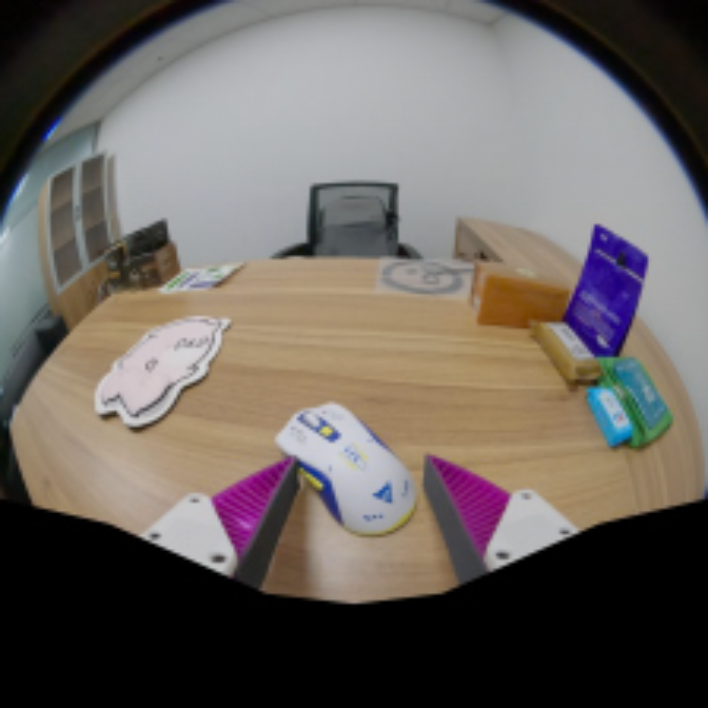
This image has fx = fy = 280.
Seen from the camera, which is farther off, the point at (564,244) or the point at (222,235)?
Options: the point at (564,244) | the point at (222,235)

the point at (222,235)

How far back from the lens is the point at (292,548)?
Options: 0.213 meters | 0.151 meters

0.151 meters

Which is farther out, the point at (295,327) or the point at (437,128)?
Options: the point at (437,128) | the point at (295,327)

the point at (437,128)

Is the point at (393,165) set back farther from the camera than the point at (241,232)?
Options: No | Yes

No

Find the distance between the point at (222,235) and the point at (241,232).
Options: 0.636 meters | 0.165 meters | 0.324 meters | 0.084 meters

0.165 meters

